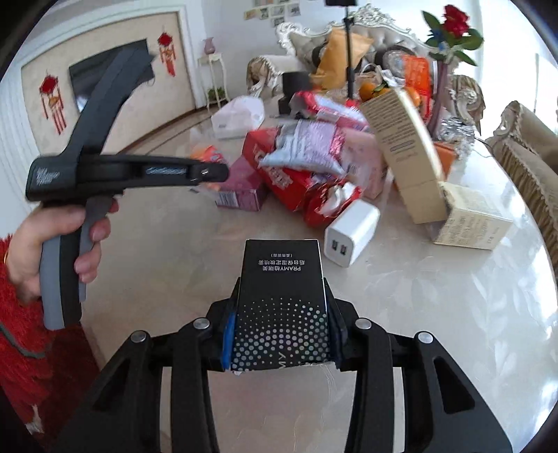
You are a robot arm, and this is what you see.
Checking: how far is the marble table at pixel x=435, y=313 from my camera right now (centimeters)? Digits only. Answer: 13
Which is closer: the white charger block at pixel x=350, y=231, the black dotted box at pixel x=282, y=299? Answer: black dotted box
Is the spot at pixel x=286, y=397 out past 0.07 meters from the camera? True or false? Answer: True
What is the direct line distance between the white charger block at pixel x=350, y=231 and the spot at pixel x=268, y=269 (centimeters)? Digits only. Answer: 8
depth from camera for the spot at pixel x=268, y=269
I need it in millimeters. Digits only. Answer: 100
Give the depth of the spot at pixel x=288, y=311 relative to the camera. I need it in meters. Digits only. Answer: 0.08
